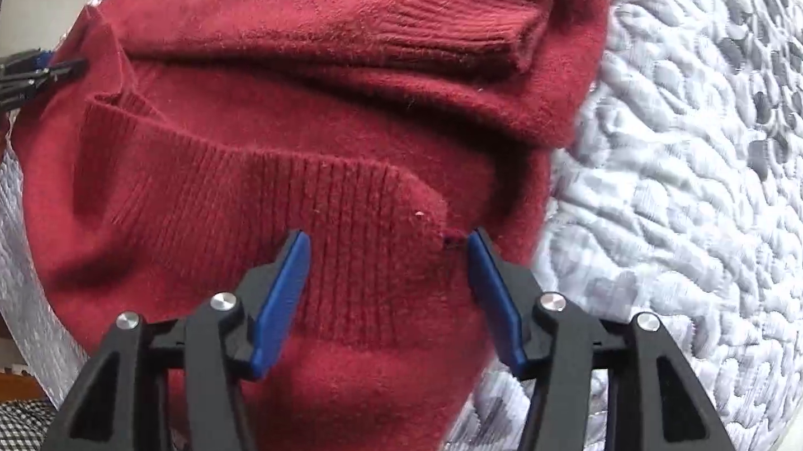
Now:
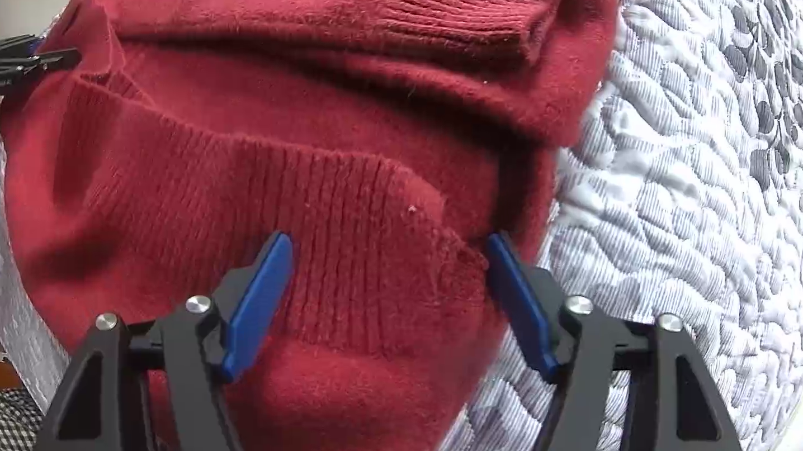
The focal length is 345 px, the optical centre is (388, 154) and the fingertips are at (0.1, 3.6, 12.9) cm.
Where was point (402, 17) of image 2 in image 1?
[400, 31]
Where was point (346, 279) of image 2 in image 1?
[357, 279]
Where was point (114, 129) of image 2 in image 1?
[130, 148]
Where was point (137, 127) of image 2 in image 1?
[153, 145]
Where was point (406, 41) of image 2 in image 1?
[404, 54]
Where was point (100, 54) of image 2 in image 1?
[111, 73]
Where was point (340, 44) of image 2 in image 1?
[342, 59]
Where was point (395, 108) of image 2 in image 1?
[396, 117]
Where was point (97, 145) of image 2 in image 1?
[114, 163]
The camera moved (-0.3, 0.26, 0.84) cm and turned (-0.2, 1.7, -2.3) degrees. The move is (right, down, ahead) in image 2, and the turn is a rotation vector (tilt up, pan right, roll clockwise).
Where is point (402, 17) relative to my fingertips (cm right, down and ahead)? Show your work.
Match in image 1: (400, 31)
Lens distortion: too large to triangulate
Depth by eye ≈ 13.9 cm
Right of the camera ≈ 0.6 cm
Down from the camera ≈ -5.8 cm
From the fingertips = (right, down, depth) - fingertips = (0.6, -5.8, 13.9) - (0.1, 3.6, 12.9) = (0.5, -9.4, 1.0) cm
If I closed now, would that point be between the fingertips? no
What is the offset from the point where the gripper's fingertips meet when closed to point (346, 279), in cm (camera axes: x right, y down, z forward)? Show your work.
Match in image 1: (357, 279)
Lens distortion: small
Corrected for the turn = (357, 279) rotated by (0.2, -1.7, 2.3) degrees = (342, 277)
Parallax in x = 342 - 346 = -4 px, too small to triangulate
Depth by eye ≈ 10.8 cm
Right of the camera ≈ -1.4 cm
Down from the camera ≈ 4.1 cm
From the fingertips = (right, down, depth) - fingertips = (-1.4, 4.1, 10.8) - (0.1, 3.6, 12.9) = (-1.5, 0.5, -2.1) cm
If I closed now, would that point be between the fingertips? yes
